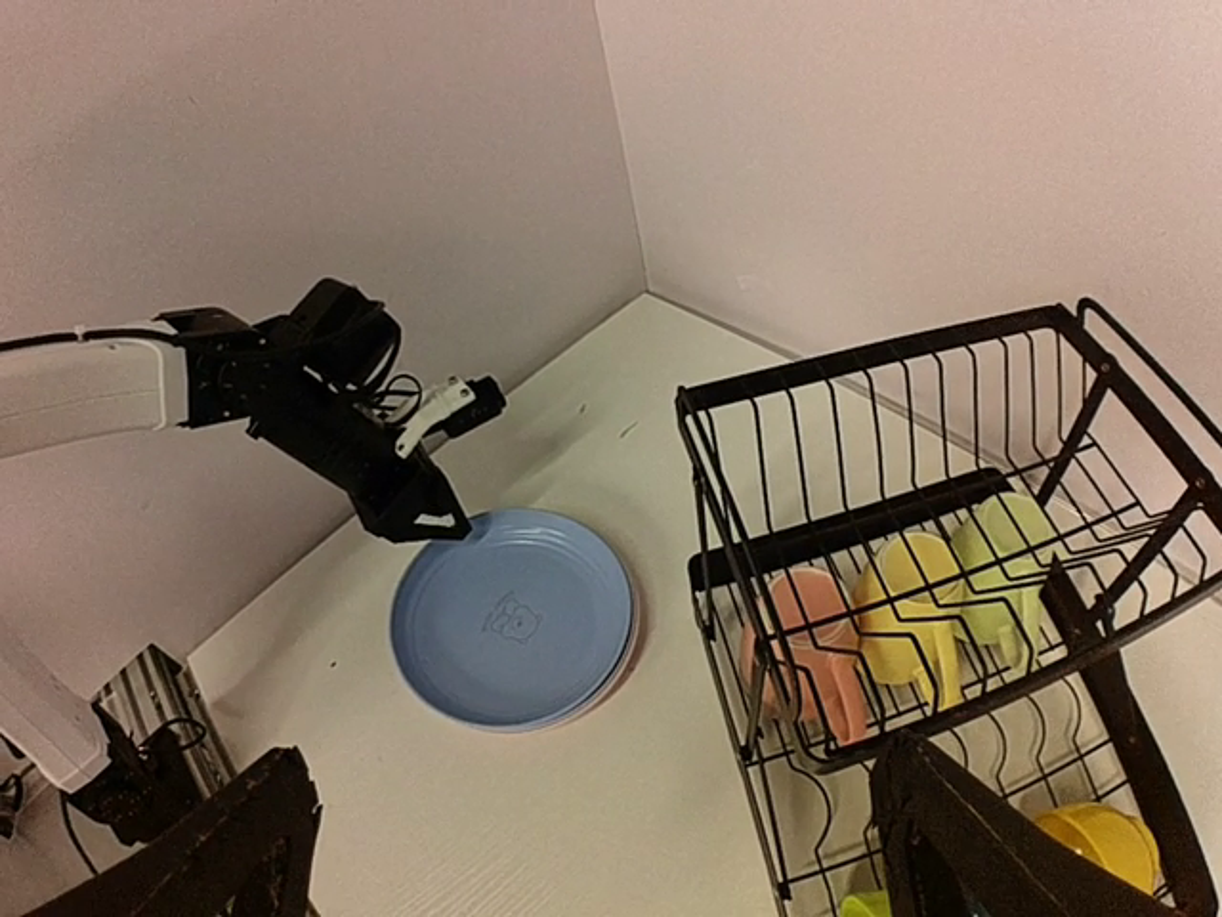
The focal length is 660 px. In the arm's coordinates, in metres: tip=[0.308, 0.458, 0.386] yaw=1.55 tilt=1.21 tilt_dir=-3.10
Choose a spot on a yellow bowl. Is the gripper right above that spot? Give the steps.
Yellow bowl: at (1104, 835)
Where the gripper would land: (699, 909)
Offset right in the picture ≈ 0.249 m
Offset up in the picture ≈ -0.017 m, after correcting for the viewing angle (in raw pixels, the point is above the landing spot)
Picture right, in the arm's axes = (cos(yaw), sin(yaw)) = (cos(1.55), sin(1.55)) = (0.021, 1.000)
Picture up, in the arm's axes = (-sin(yaw), cos(yaw)) = (-1.000, 0.021)
Move = offset right × picture right + offset up × picture up = 0.249 × (0.021, 1.000) + (-0.017) × (-1.000, 0.021) = (0.022, 0.249) m
Target = tip + move = (0.308, 0.458) + (0.022, 0.249) = (0.330, 0.707) m
Distance to move = √(0.022² + 0.249²) = 0.250 m
Lined up (within 0.02 m)? 0.250 ≥ 0.02, so no
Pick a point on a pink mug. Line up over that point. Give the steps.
Pink mug: at (812, 591)
Where the gripper would land: (699, 909)
Offset right in the picture ≈ 0.091 m
Offset up in the picture ≈ 0.173 m
Picture right, in the arm's axes = (cos(yaw), sin(yaw)) = (cos(1.55), sin(1.55)) = (0.021, 1.000)
Picture up, in the arm's axes = (-sin(yaw), cos(yaw)) = (-1.000, 0.021)
Move = offset right × picture right + offset up × picture up = 0.091 × (0.021, 1.000) + 0.173 × (-1.000, 0.021) = (-0.171, 0.095) m
Target = tip + move = (0.308, 0.458) + (-0.171, 0.095) = (0.137, 0.553) m
Distance to move = √((-0.171)² + 0.095²) = 0.196 m
Already lined up (within 0.02 m)? 0.196 ≥ 0.02, so no
